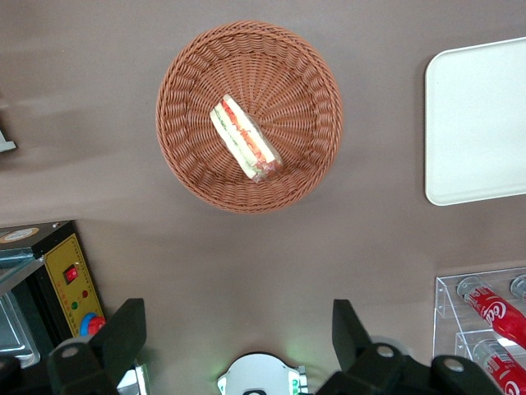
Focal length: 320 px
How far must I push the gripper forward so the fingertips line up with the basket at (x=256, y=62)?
15.3 inches.

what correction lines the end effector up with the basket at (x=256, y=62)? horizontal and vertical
Right 0.0 inches and up 8.5 inches.

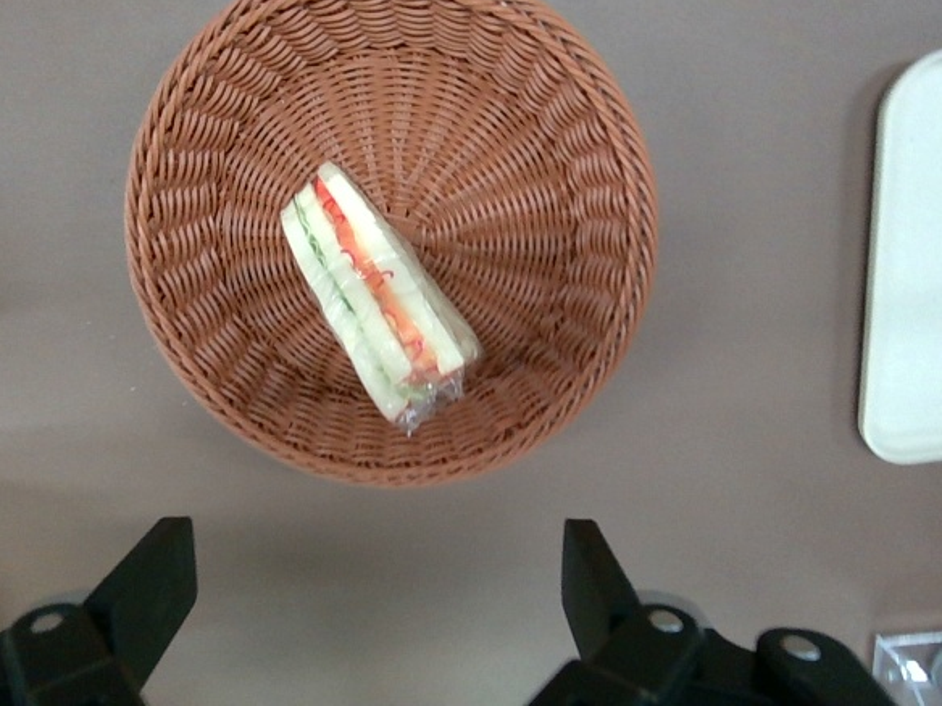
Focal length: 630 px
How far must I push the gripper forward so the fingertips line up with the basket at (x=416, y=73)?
8.9 inches.

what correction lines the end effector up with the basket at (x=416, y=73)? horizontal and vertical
Right 0.2 inches and up 6.4 inches.

